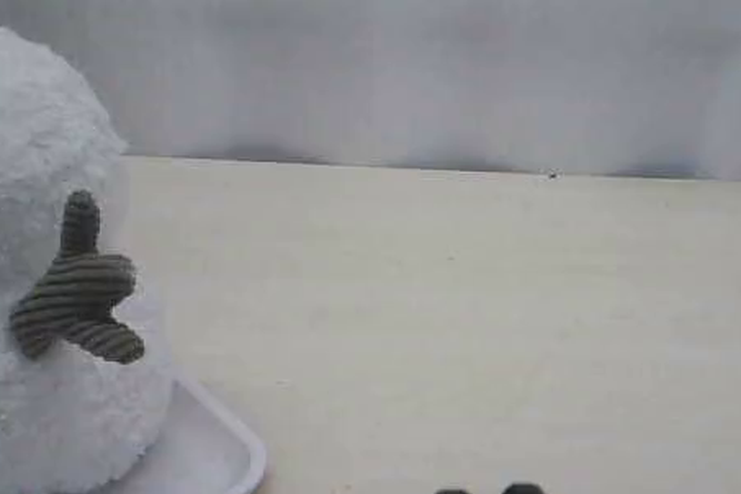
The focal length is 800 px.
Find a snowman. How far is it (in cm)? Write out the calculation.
Pixel: (54, 373)
Opposite edges: (54, 54), (54, 493)
Apparent size = 493 - 54 = 439 px
True size: about 16.4 cm
Distance from the camera = focal length * true size / apparent size = 800 * 16.4 / 439 = 29.9 cm
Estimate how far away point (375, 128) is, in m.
0.69
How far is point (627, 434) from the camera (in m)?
0.42
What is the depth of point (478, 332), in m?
0.49
